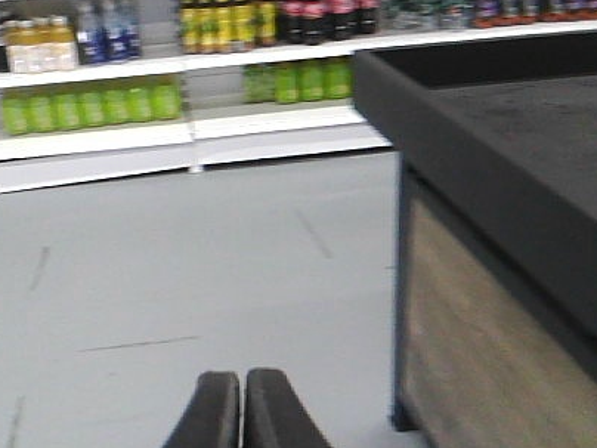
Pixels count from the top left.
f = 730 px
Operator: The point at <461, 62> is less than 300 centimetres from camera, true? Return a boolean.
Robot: True
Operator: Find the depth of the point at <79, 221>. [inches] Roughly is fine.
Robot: 99
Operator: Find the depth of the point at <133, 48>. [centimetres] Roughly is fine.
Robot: 282
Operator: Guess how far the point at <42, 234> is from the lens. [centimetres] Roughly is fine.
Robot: 241
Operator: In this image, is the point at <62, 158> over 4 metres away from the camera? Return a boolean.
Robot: False
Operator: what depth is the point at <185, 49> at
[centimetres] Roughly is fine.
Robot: 290
